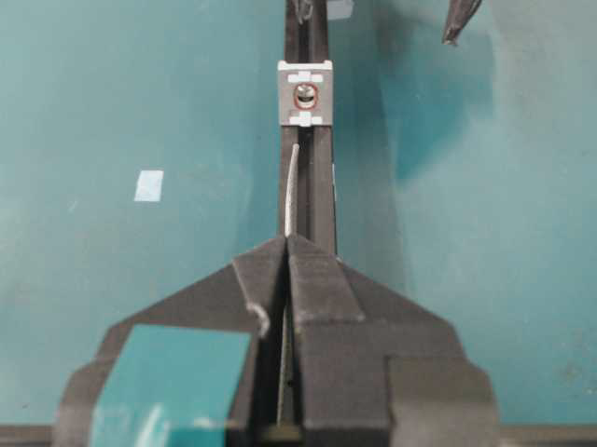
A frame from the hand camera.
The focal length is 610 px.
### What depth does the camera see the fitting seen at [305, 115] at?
Depth: 22.6 cm.

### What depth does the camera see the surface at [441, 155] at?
Depth: 27.2 cm.

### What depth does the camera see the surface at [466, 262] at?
Depth: 23.7 cm.

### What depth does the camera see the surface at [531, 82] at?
Depth: 30.1 cm.

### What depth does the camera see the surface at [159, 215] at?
Depth: 25.3 cm.

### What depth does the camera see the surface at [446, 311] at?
Depth: 22.4 cm.

